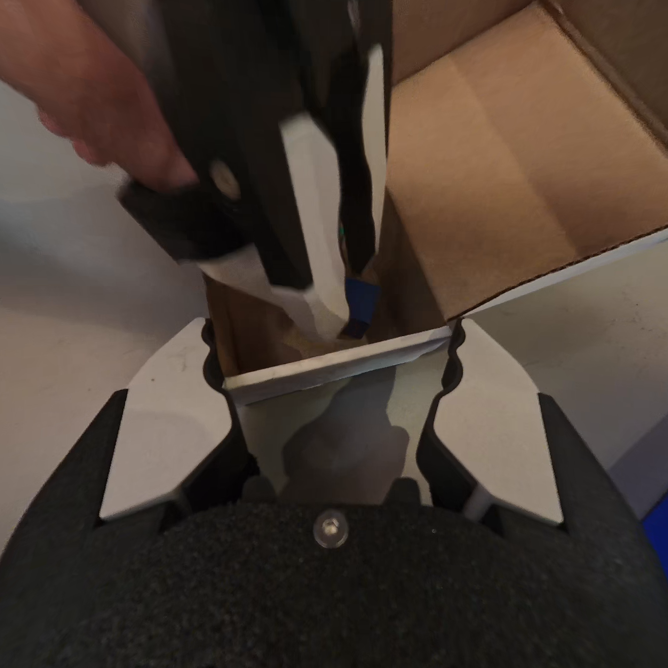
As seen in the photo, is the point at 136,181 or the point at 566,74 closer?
the point at 136,181

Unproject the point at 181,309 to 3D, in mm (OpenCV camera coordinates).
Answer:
(-94, -15, 172)

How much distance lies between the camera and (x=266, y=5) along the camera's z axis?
4.6 centimetres

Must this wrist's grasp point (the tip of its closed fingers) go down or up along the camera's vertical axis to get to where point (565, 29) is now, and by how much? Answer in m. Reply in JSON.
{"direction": "up", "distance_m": 0.129}

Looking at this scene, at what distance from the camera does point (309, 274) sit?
3.18 inches

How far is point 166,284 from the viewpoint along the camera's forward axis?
0.18 metres

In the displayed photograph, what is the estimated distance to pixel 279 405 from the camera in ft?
0.52

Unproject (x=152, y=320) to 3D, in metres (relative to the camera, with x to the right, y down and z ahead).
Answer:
(-0.108, -0.008, 0.168)

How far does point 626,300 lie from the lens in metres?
0.22

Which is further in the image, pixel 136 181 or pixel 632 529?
pixel 136 181

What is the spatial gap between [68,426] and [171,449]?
12.4 centimetres

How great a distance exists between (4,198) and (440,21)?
11.11 inches

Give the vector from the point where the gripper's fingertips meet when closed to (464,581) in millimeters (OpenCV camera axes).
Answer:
(21, 48, -100)

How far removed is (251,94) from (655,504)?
10.75 inches

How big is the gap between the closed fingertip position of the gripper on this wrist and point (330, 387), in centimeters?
4.8

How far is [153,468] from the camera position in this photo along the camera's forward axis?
0.06 metres

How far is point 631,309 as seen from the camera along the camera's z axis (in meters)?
0.22

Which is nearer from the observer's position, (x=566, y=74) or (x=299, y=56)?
(x=299, y=56)

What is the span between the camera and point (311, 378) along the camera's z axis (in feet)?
0.44

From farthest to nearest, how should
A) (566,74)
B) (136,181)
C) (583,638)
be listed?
(566,74), (136,181), (583,638)

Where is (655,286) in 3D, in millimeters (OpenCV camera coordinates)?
(264, -39, 230)

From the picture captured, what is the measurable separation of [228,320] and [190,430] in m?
0.10

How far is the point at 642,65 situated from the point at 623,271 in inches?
7.08

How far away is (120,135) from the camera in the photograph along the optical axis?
65 mm

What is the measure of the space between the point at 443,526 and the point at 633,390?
0.762 ft

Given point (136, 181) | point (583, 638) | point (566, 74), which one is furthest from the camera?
point (566, 74)

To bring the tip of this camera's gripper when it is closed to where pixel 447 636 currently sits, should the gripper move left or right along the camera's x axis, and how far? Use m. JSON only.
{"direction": "right", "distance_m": 0.016}
